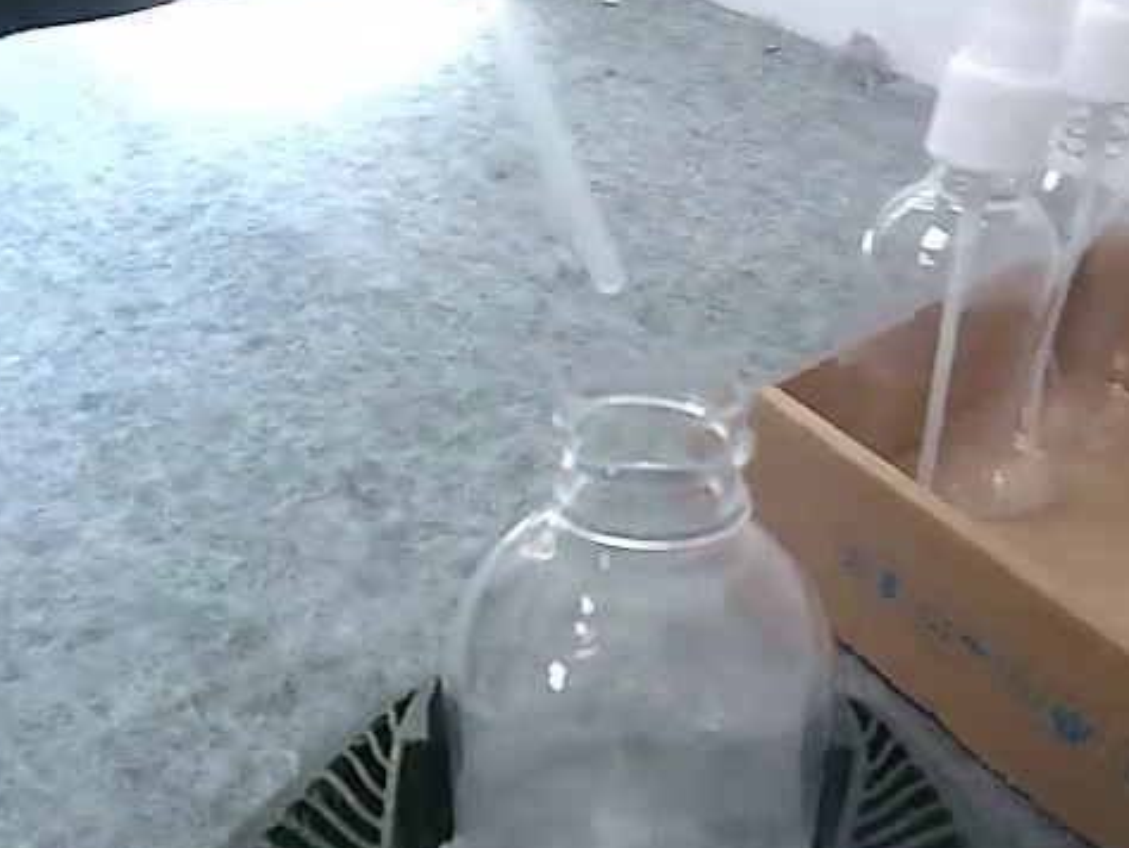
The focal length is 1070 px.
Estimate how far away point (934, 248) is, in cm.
22.6
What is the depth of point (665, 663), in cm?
11.1
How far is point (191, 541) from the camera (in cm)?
28.6
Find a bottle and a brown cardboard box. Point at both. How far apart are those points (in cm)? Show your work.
Bottle: pixel (639, 658), depth ≈ 11.1 cm
Brown cardboard box: pixel (1115, 644), depth ≈ 19.7 cm
Offset in the image plane ≈ 8.8 cm
Depth offset = 19.7 - 11.1 = 8.6 cm
Total distance = √(offset in the image plane² + depth offset²) = √(8.8² + 8.6²) = 12.3 cm
